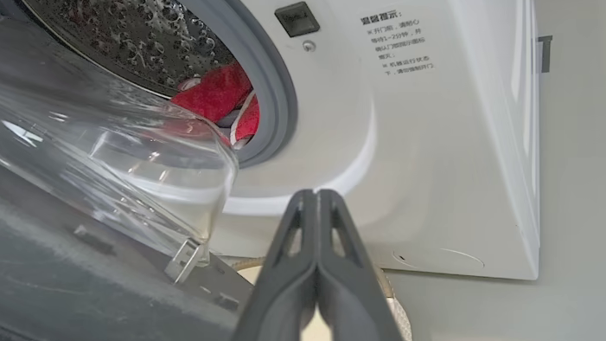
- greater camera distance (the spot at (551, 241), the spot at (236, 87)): The spot at (551, 241).
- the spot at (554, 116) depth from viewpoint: 26.3 in.
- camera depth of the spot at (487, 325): 21.2 in.
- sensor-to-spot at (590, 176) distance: 23.3 in.
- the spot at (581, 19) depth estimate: 29.8 in.
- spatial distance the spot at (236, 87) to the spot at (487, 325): 17.0 in.
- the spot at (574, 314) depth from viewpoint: 19.8 in.
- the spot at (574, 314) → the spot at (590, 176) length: 8.0 in.
